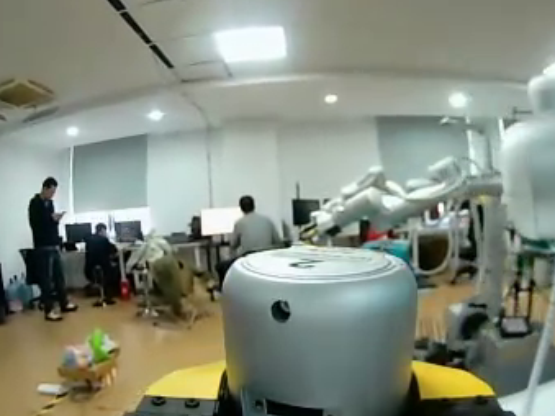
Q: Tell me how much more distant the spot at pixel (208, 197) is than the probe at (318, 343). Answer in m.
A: The spot at pixel (208, 197) sits 4.79 m further back.
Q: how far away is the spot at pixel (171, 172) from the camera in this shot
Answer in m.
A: Roughly 4.88 m.
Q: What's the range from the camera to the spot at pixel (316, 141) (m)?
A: The camera is 4.83 m from the spot at pixel (316, 141).
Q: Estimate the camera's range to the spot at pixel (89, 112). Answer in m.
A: I'd say 3.86 m.
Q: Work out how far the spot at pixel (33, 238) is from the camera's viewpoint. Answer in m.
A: 3.50 m from the camera.
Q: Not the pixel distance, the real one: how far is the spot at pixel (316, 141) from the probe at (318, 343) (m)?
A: The distance is about 4.89 m.
